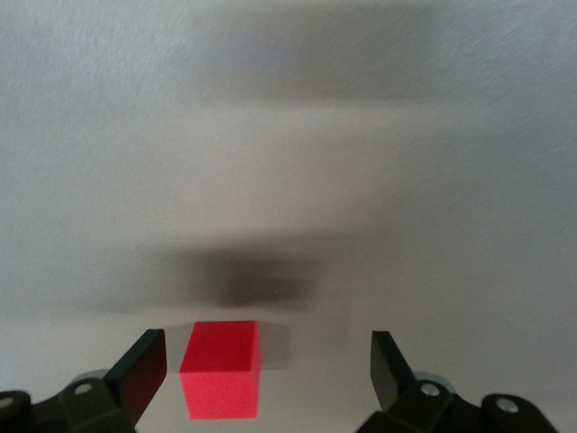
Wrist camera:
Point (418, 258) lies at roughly 17.0 centimetres from the camera.
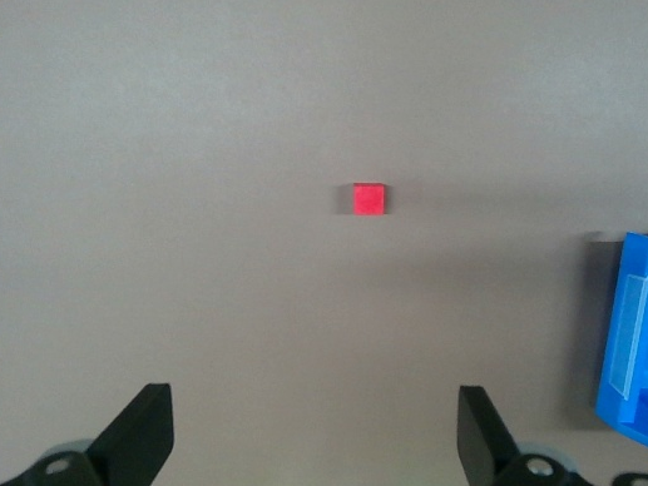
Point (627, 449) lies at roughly 65.8 centimetres from the camera.
